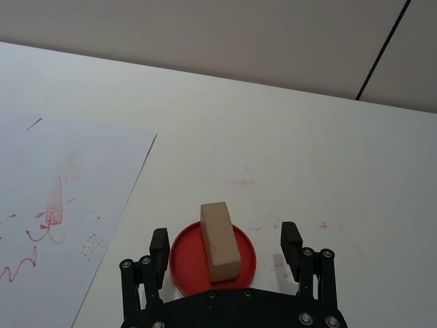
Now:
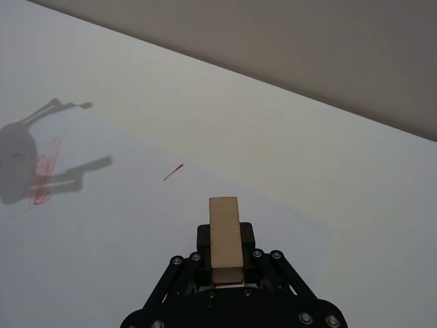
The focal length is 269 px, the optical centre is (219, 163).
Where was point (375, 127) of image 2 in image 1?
[184, 73]
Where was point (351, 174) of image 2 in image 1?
[169, 101]
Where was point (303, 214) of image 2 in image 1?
[137, 127]
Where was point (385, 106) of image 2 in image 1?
[188, 59]
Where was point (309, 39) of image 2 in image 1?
[124, 22]
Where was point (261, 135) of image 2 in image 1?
[104, 90]
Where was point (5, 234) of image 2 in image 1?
out of view
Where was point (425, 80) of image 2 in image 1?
[199, 37]
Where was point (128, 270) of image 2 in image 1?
[11, 184]
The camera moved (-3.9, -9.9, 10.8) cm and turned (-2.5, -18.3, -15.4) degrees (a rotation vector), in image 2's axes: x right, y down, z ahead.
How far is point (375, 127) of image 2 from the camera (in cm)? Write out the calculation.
Match in image 1: (184, 73)
Lens distortion: small
Corrected for the turn = (184, 73) rotated by (2.5, 18.3, 15.4) degrees = (298, 63)
Parallax in x = 298 - 375 = -77 px
Pixels from centre = 298 - 219 = 79 px
Depth = (focal length * move right - pixels from centre * move ahead) / parallax = (269 * (-3.9) - 79 * 10.8) / (-77) = (-1049.1 - 853.2) / (-77) = -1902.3 / (-77) = 24.7 cm
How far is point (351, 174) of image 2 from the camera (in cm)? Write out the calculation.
Match in image 1: (169, 101)
Lens distortion: small
Corrected for the turn = (169, 101) rotated by (2.5, 18.3, 15.4) degrees = (275, 89)
Parallax in y = 89 - 174 = -85 px
Pixels from centre = 89 - 163 = -74 px
Depth = (focal length * move down - pixels from centre * move ahead) / parallax = (269 * (-9.9) - (-74) * 10.8) / (-85) = (-2663.1 - (-799.2)) / (-85) = -1863.9 / (-85) = 21.9 cm
